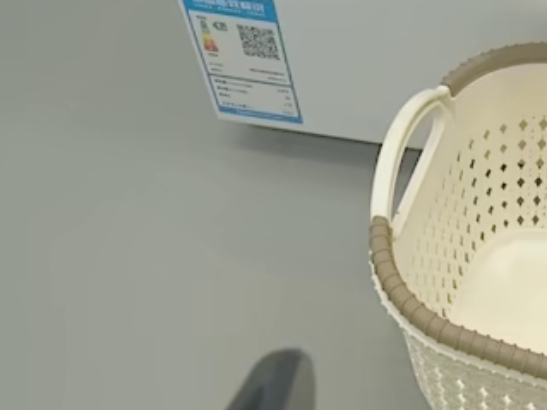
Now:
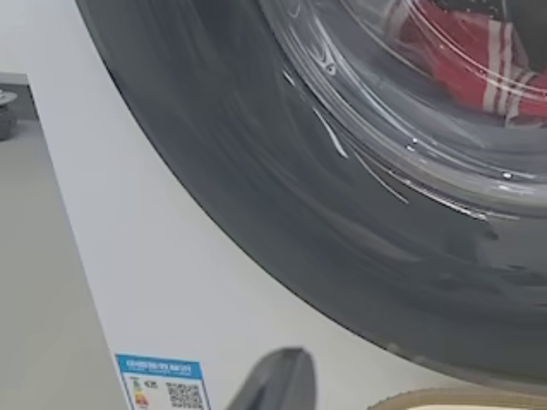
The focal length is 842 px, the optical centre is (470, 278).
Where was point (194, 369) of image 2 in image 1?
[268, 9]
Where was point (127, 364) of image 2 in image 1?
out of view
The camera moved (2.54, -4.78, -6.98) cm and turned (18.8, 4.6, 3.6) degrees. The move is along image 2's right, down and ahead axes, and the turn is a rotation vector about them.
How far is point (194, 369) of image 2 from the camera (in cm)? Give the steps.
Same point in image 1: (268, 9)
Lens distortion: small
Without the rotation = (268, 9) rotated by (-18.8, -4.6, -3.6) degrees = (198, 306)
Shift in y = 306 - 369 = -63 px
Pixels from centre = 306 - 278 = 28 px
Depth = (focal length · move down - pixels from centre · move ahead) / shift = (842 · (-4.78) - 28 · (-6.98)) / (-63) = (-4024.76 - (-195.44)) / (-63) = -3829.32 / (-63) = 60.8 cm
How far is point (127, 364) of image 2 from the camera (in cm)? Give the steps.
Same point in image 1: out of view, so can't triangulate
Depth ≈ 61.0 cm
